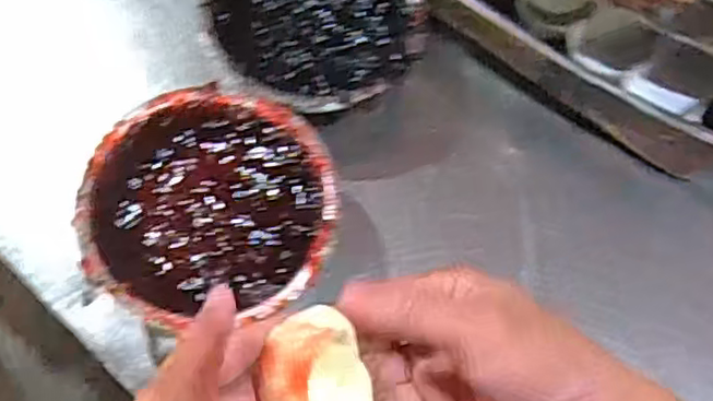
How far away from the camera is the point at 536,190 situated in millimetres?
596

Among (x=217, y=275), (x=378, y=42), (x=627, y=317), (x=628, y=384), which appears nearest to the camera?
(x=628, y=384)

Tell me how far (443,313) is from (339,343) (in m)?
0.05

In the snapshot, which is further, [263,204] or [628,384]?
[263,204]

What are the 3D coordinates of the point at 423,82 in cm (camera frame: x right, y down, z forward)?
(5.8, -10.4, 63.8)

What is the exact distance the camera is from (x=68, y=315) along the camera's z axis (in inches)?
20.95

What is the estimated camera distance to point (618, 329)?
564mm

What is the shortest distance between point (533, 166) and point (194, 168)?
273mm

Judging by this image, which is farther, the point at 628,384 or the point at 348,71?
the point at 348,71

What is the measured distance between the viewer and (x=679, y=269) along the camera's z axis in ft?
1.89

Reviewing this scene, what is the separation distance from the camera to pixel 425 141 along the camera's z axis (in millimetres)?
621

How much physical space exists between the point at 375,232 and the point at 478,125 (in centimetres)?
13.7

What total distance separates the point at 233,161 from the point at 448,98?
8.12 inches

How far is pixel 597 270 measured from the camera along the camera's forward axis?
0.57 meters

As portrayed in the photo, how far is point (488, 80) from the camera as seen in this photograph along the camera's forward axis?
0.64m

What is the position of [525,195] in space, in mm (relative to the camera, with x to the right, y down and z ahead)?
(135, -5, 597)

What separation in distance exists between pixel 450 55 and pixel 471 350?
388 millimetres

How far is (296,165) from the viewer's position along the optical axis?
531 mm

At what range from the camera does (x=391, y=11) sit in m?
0.63

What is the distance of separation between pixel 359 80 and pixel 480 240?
16.2 centimetres

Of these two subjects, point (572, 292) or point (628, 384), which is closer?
point (628, 384)

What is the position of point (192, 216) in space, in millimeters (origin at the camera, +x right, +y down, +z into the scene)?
(-119, 12, 520)

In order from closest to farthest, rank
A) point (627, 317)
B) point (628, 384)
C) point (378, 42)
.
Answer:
point (628, 384)
point (627, 317)
point (378, 42)
